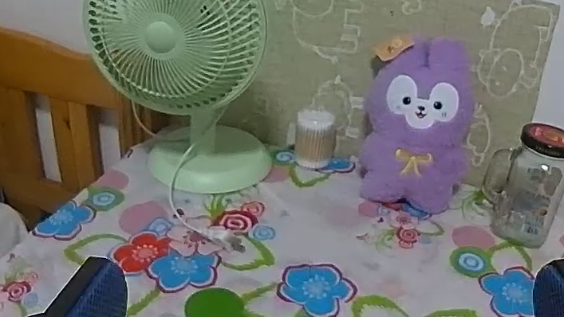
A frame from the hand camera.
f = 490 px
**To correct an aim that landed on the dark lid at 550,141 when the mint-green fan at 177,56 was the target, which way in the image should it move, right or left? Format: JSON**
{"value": "left"}

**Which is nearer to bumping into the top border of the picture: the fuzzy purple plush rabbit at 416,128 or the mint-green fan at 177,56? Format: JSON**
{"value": "the mint-green fan"}

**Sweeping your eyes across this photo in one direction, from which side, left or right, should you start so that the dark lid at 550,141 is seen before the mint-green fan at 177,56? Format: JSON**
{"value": "right"}

